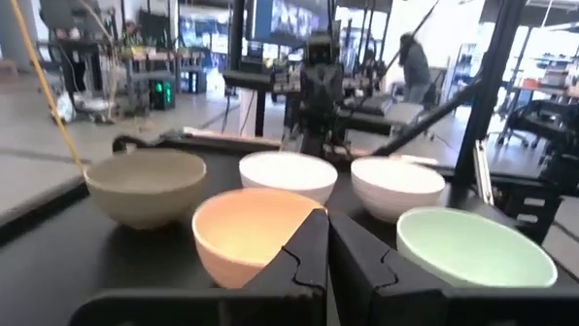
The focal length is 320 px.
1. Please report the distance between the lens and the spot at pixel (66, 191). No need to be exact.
~49 centimeters.
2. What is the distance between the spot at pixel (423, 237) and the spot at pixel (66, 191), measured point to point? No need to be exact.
~52 centimeters.
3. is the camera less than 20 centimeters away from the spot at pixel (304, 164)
No.
